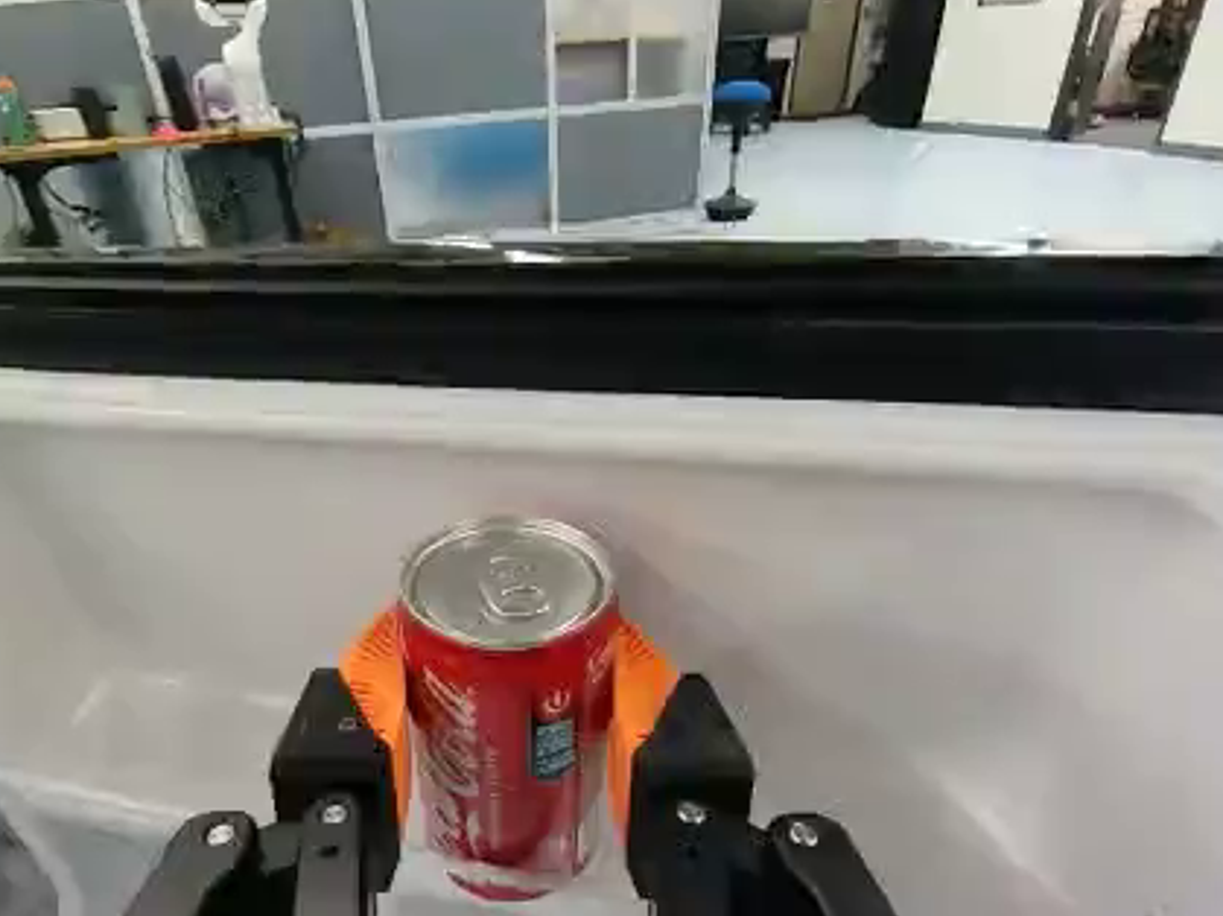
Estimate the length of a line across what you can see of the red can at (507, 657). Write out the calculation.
True size: about 10.9 cm
Edges: (507, 517), (507, 897)
Size in the image = 897 - 517 = 380 px
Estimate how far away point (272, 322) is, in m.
0.180
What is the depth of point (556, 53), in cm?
331.8
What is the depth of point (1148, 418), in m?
0.144
